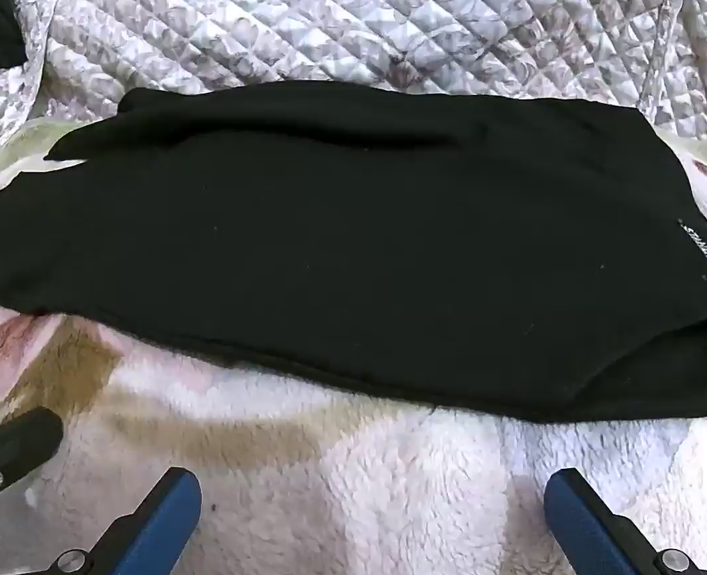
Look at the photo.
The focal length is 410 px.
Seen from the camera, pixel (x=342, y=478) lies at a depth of 4 inches.
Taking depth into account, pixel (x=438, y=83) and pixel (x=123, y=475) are 17 inches apart.
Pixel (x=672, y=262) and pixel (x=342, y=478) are 7 inches apart.
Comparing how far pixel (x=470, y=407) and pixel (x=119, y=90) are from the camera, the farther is pixel (x=119, y=90).
